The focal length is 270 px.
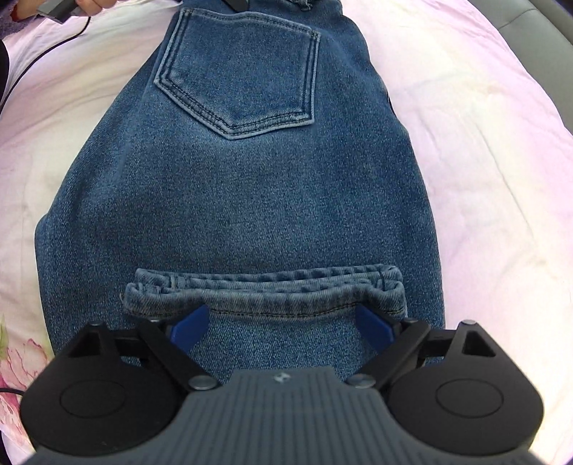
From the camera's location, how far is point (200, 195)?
15.0cm

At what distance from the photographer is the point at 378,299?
0.430 ft

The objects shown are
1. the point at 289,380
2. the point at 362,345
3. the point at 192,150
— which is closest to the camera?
the point at 289,380

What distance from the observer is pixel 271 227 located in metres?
0.15

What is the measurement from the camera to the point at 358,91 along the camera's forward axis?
0.20m

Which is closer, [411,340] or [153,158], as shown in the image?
[411,340]

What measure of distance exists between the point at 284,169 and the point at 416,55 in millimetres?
253

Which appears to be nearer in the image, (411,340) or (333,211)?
(411,340)

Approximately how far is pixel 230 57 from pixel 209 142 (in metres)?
0.09

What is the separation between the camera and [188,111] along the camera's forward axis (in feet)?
0.54

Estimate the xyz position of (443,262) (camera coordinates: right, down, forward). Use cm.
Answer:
(10.5, 1.9, 16.0)

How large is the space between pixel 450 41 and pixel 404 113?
271 mm

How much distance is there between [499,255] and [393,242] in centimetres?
10.8

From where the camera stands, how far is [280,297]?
0.458ft

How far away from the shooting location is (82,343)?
68 mm

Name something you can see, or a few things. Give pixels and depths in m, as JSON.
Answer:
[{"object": "pink bedsheet", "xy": [494, 171], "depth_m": 0.201}]

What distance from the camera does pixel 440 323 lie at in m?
0.15

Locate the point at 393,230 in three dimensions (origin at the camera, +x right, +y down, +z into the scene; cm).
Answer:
(6.7, -0.2, 16.3)
